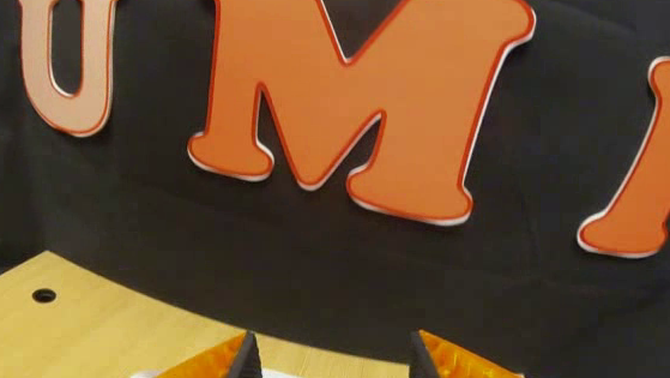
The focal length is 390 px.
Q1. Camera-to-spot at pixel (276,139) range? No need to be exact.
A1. around 42 cm

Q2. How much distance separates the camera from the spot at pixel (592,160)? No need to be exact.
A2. around 35 cm

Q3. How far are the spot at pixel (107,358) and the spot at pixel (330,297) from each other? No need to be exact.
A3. around 40 cm

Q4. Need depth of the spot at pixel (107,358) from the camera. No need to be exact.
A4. around 50 cm

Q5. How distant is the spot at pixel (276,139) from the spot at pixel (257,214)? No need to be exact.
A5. around 12 cm

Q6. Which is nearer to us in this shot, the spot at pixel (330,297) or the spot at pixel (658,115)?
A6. the spot at pixel (658,115)

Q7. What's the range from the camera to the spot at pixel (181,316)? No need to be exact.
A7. around 66 cm

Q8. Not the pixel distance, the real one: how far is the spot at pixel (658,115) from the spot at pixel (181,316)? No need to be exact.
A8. around 83 cm

